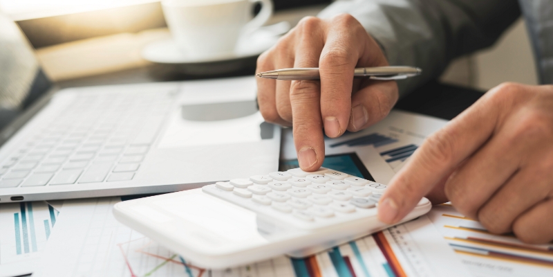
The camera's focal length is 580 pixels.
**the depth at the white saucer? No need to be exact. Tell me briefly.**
It's roughly 65 cm from the lens.

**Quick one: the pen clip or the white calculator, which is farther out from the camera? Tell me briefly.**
The pen clip.

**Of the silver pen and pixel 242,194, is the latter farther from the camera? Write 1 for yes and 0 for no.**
0

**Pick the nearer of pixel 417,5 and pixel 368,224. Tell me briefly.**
Pixel 368,224, it seems.

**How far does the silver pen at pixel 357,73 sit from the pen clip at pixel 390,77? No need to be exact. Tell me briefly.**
approx 4 cm

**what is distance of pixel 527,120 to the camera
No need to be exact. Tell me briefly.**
Looks like 31 cm.

